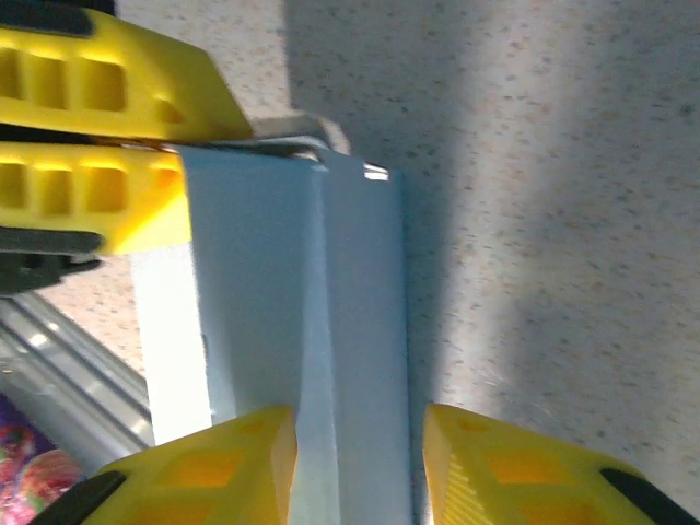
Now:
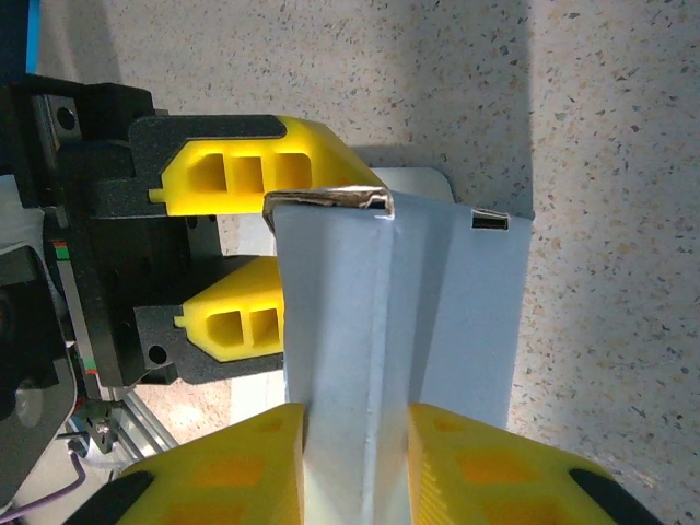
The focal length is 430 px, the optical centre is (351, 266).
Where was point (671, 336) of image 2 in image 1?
[632, 198]
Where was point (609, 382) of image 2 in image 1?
[573, 240]
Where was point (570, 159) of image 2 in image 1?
[572, 21]
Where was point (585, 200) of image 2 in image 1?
[580, 66]
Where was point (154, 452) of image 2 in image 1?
[53, 344]
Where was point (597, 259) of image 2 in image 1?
[581, 126]
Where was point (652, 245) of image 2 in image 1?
[632, 113]
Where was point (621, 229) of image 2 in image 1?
[608, 96]
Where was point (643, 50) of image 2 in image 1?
out of view
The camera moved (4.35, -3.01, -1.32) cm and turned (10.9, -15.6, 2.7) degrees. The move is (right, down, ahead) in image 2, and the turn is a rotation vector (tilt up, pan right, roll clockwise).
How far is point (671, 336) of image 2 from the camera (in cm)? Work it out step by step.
Match in image 1: (632, 198)
Lens distortion: small
With the camera's turn undone = (632, 198) rotated by (-10.9, 15.6, -2.7) degrees = (831, 254)
Disparity in x = 831 - 671 = 160 px
Pixels from centre = 831 - 351 = 480 px
Depth = (focal length · move right - pixels from centre · move ahead) / disparity = (430 · 4.35 - 480 · (-1.32)) / 160 = (1870.5 - (-633.6)) / 160 = 2504.1 / 160 = 15.7 cm
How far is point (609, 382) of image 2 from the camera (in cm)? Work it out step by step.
Match in image 1: (573, 240)
Lens distortion: small
With the camera's turn undone = (573, 240) rotated by (-10.9, 15.6, -2.7) degrees = (753, 310)
Disparity in x = 753 - 609 = 144 px
Pixels from centre = 753 - 351 = 402 px
Depth = (focal length · move right - pixels from centre · move ahead) / disparity = (430 · 4.35 - 402 · (-1.32)) / 144 = (1870.5 - (-530.64)) / 144 = 2401.14 / 144 = 16.7 cm
